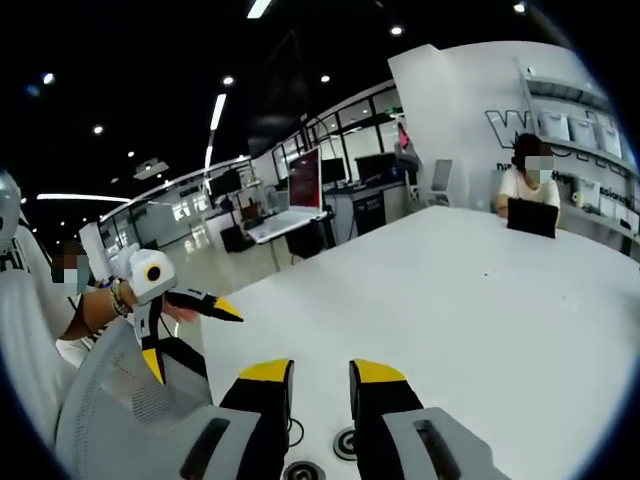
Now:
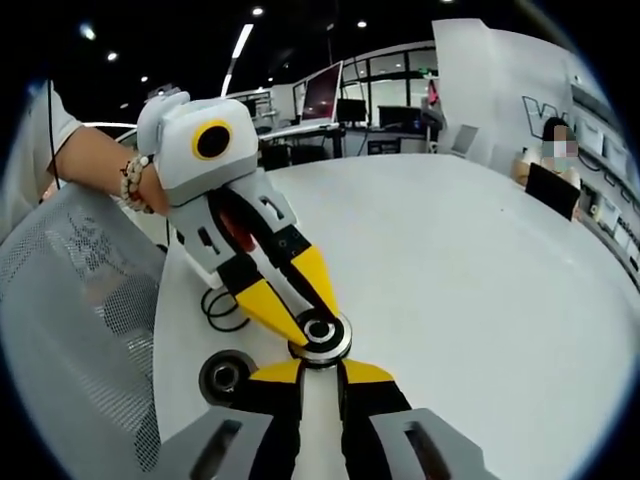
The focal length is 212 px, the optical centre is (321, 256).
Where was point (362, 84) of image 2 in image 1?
[335, 137]
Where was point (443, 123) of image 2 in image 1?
[418, 164]
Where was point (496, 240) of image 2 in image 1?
[481, 318]
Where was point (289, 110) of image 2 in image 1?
[272, 176]
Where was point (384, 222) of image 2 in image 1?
[385, 333]
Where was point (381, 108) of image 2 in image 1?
[358, 160]
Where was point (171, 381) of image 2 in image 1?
out of view
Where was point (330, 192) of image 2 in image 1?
[335, 302]
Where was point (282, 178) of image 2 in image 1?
[287, 285]
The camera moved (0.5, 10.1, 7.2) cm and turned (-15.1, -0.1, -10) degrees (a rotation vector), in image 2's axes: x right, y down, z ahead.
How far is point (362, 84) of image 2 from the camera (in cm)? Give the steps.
In image 1: (335, 137)
Lens distortion: too large to triangulate
Depth by eye ≈ 312.9 cm
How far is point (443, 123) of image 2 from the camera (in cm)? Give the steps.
In image 1: (418, 164)
Lens distortion: too large to triangulate
Depth by eye ≈ 172.5 cm
